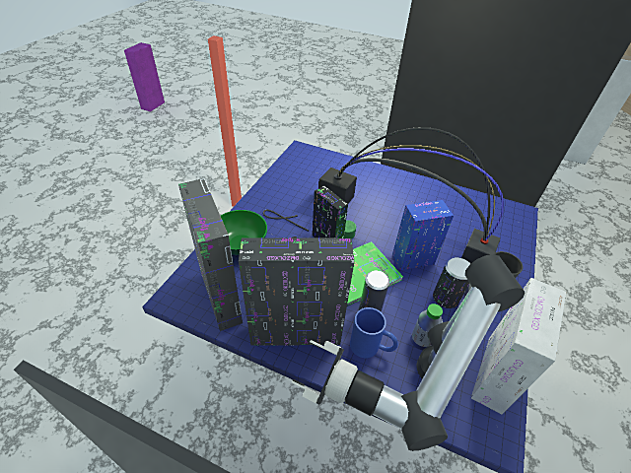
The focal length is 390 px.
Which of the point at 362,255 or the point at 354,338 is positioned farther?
the point at 362,255

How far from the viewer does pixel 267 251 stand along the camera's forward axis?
27.16 inches

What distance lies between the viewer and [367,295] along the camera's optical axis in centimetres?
86.7

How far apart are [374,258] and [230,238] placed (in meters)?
0.401

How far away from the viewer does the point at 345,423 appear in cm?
163.2

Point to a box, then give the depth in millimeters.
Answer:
[521,347], 652 millimeters

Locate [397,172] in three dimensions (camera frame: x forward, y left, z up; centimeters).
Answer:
(135.9, -28.4, 21.9)

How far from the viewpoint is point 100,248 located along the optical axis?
2.247 meters

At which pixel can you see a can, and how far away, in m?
(452, 283), 0.903 m

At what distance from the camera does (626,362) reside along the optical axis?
6.176 feet

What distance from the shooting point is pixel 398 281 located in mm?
1022

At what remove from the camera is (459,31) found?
166.2cm

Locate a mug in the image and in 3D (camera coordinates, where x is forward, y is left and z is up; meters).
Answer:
(370,341), at (0.817, -0.114, -0.218)

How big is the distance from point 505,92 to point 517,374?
1452 mm

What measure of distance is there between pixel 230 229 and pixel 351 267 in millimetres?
521

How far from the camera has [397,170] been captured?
1367 millimetres

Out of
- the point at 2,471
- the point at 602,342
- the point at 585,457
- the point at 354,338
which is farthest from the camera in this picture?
the point at 602,342

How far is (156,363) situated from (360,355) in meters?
1.269

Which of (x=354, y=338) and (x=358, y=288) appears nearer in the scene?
(x=354, y=338)

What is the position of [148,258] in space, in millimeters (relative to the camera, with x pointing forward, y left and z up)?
(2210, 938, -125)
